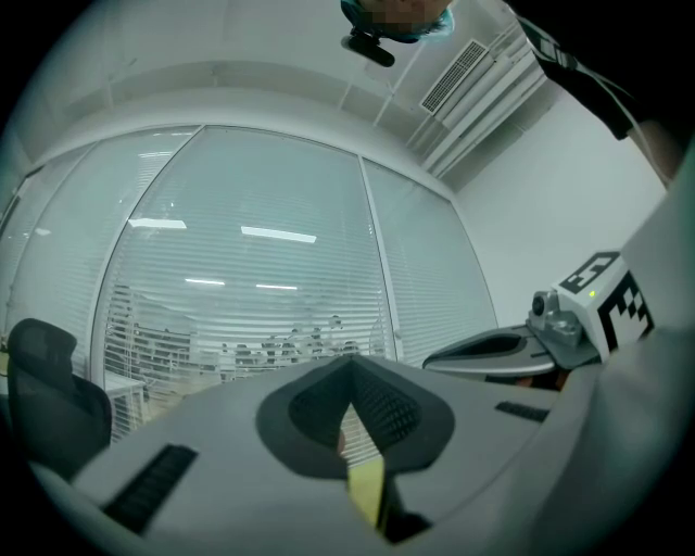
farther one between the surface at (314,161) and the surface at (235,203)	the surface at (314,161)
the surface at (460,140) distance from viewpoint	43.9 inches
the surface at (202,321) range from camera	13.8 inches
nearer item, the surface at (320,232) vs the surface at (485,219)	the surface at (320,232)
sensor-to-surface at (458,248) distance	40.8 inches
